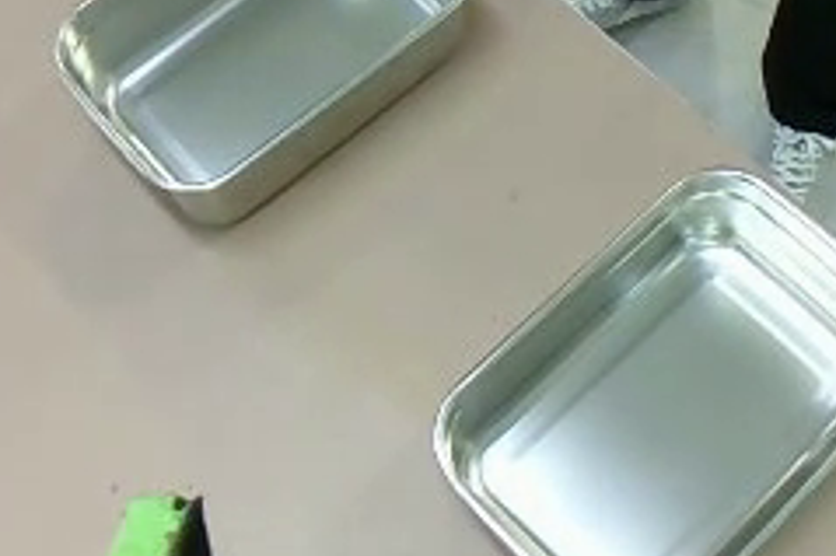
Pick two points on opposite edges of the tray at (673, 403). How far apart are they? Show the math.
Real size: about 13.2 cm
Edge pixels: (568, 287), (791, 509)
Size in the image = sqrt((791 - 568)^2 + (509 - 287)^2) = 315 px
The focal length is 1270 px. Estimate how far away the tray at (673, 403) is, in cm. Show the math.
Depth = focal length * real size / size in the image = 1270 * 13.2 / 315 = 53.2 cm
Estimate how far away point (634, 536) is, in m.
0.52
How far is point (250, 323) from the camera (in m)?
0.57
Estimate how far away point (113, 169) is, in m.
0.61
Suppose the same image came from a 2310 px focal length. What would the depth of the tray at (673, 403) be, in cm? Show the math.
Depth = focal length * real size / size in the image = 2310 * 13.2 / 315 = 96.8 cm
